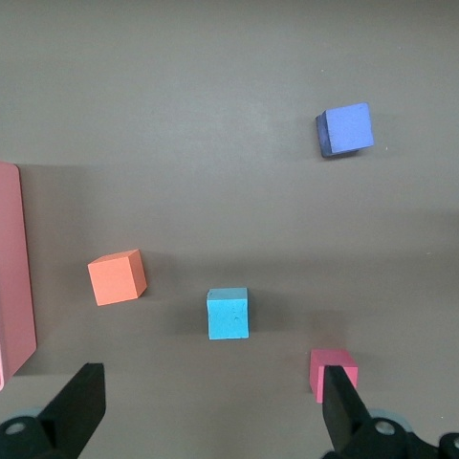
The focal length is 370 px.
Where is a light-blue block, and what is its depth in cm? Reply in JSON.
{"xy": [227, 303], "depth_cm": 52.5}
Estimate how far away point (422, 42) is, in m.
0.540
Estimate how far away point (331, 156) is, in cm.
56.1
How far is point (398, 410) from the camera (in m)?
0.620
